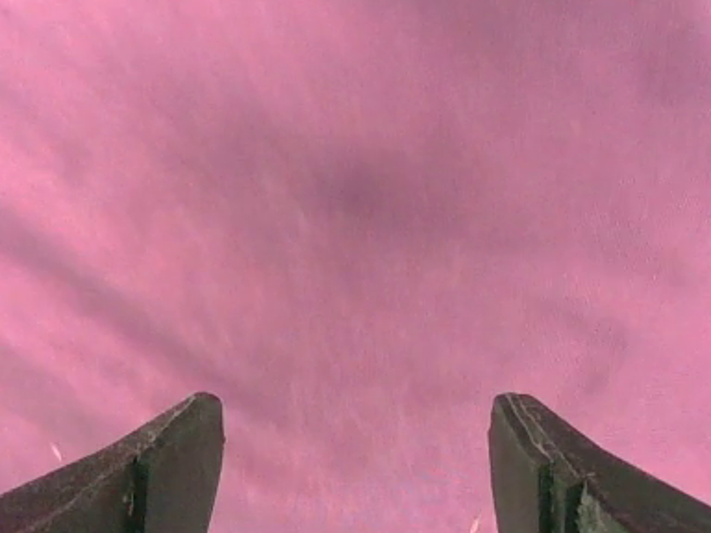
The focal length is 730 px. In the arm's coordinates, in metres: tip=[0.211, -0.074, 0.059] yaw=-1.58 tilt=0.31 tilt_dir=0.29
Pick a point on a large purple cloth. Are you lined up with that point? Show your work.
Large purple cloth: pixel (352, 154)
Going straight down, the gripper lands at: (376, 281)
Error right in the image ~ -0.006 m
Error up in the image ~ 0.034 m
Image right, in the arm's axes = (cos(yaw), sin(yaw)) = (cos(-1.58), sin(-1.58)) = (-0.009, -1.000)
Image up, in the arm's axes = (-sin(yaw), cos(yaw)) = (1.000, -0.009)
Move = error right * image right + error up * image up = -0.006 * (-0.009, -1.000) + 0.034 * (1.000, -0.009) = (0.034, 0.006) m
New position = tip + move = (0.211, -0.074) + (0.034, 0.006) = (0.245, -0.068) m
Length of the move = sqrt(0.034**2 + 0.006**2) = 0.035 m
Lined up (within 0.02 m)? 0.035 >= 0.02, so no
